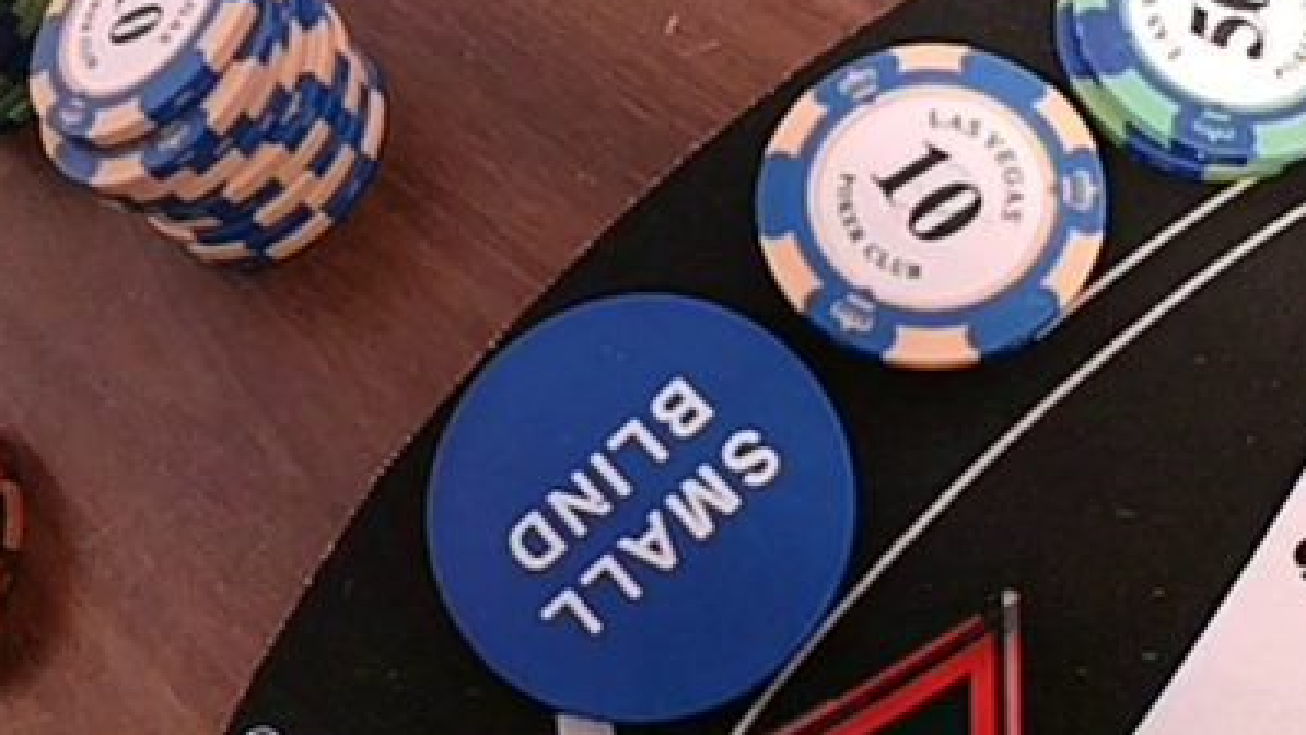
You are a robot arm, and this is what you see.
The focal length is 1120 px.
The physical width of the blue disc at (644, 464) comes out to 4.8 centimeters.
